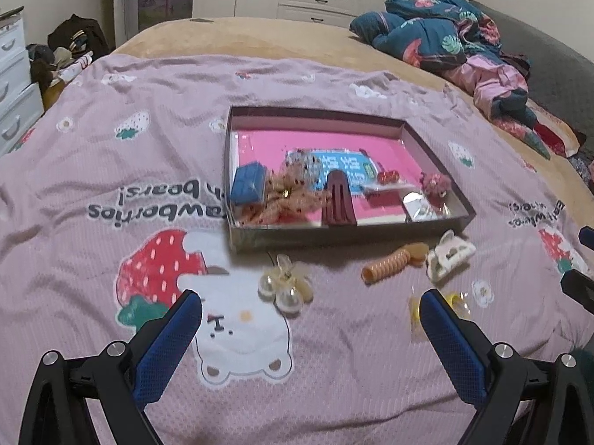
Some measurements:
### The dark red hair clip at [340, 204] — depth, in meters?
0.291

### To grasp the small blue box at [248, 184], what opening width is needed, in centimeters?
3.4

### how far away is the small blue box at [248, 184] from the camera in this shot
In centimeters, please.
26.0

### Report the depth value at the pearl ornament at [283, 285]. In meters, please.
0.216

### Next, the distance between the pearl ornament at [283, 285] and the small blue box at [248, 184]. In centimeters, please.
10.6

